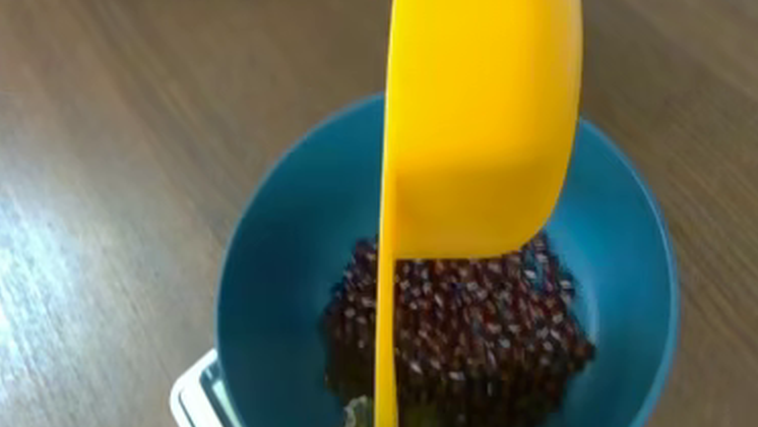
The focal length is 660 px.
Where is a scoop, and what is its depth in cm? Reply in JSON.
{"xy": [482, 57], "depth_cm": 9.4}
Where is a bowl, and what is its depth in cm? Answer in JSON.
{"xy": [311, 210], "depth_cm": 29.5}
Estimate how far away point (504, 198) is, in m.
0.101
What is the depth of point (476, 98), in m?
0.095
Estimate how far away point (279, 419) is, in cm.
25.0
